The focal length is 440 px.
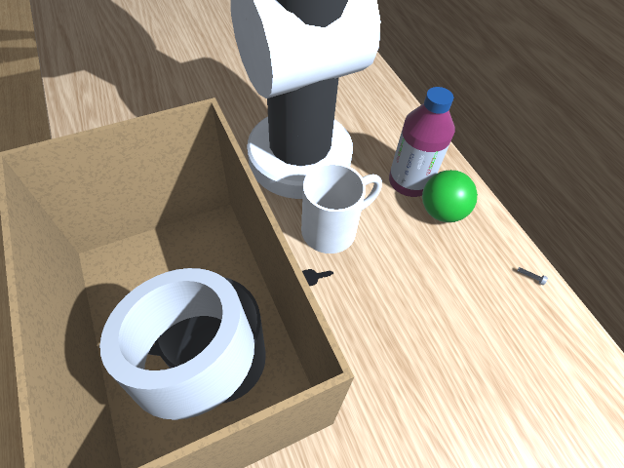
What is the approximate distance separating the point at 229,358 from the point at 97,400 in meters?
0.185

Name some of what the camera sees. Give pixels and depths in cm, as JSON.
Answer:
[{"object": "ball", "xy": [449, 196], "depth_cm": 52.3}, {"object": "bottle", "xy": [422, 143], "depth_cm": 51.5}, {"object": "mug", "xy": [334, 195], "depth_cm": 55.0}]

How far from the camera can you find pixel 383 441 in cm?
42.6

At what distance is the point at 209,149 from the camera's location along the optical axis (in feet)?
1.575

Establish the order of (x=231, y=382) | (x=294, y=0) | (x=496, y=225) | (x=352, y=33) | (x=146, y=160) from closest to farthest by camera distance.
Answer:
(x=231, y=382), (x=294, y=0), (x=352, y=33), (x=146, y=160), (x=496, y=225)

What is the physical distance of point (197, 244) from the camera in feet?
1.759

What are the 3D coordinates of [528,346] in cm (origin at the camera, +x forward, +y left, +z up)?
(48.6, -24.1, -12.5)

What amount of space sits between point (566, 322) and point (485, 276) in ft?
0.331

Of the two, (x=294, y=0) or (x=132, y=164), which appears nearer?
(x=294, y=0)

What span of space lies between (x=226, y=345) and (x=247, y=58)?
0.316m

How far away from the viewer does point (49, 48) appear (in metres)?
0.738

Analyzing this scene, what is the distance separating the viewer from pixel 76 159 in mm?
418

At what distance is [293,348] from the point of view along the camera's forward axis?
0.470 m

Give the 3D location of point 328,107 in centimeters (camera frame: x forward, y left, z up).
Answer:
(50.8, -1.9, 14.7)

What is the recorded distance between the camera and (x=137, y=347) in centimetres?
34.2

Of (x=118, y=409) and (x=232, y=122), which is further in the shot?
(x=232, y=122)

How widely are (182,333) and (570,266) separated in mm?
650

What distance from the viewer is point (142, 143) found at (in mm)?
436
